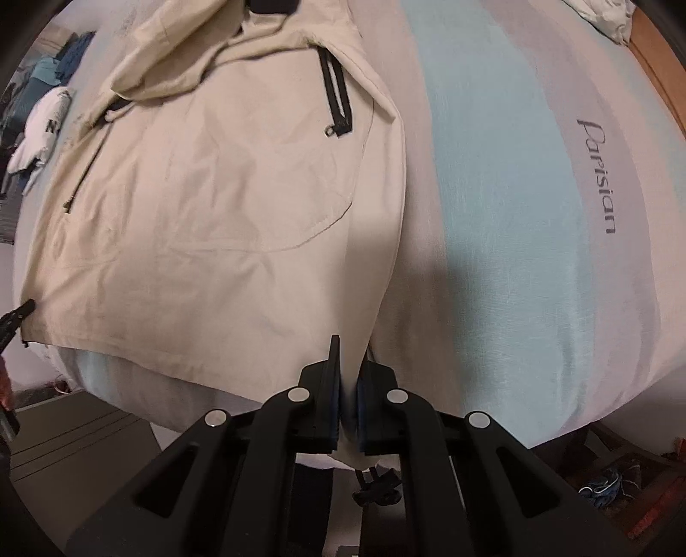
Query: Camera distance of the spot at pixel (207,279)? I need it in m.
Result: 0.189 m from the camera.
Query: Camera distance of the jacket at (223,206)? I need it in m.
Result: 0.197 m from the camera.
Query: Camera distance of the spot at pixel (180,196)? I need it in m.
Result: 0.199 m from the camera.
Query: Camera distance of the spot at pixel (142,319)? I need it in m.
Result: 0.190 m from the camera.
Query: Camera distance of the spot at pixel (277,157)? I need it in m.
Result: 0.198 m from the camera.
Query: Camera distance of the spot at pixel (285,103)? I need it in m.
Result: 0.200 m from the camera.
